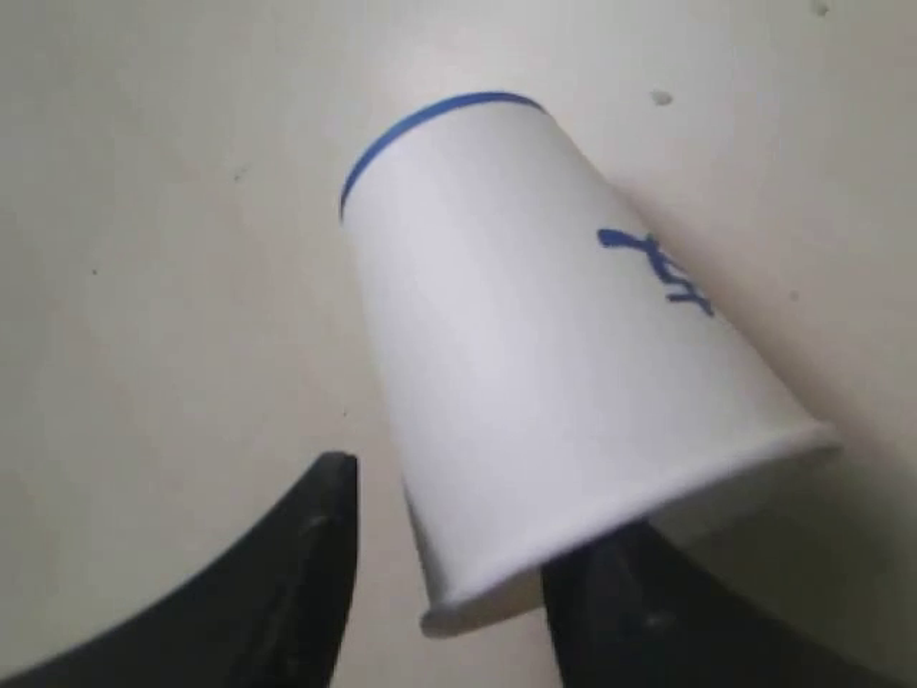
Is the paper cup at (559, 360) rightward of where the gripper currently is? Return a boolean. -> True
